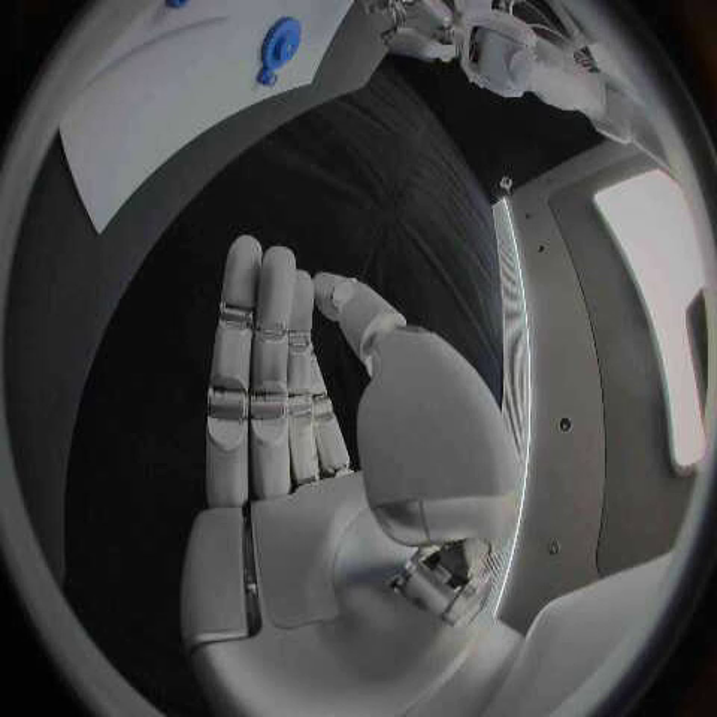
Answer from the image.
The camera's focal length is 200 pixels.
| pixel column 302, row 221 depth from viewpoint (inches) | 23 |
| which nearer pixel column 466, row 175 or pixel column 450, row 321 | pixel column 450, row 321 |
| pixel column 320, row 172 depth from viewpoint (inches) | 25 |
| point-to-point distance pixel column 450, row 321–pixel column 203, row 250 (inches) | 44 |
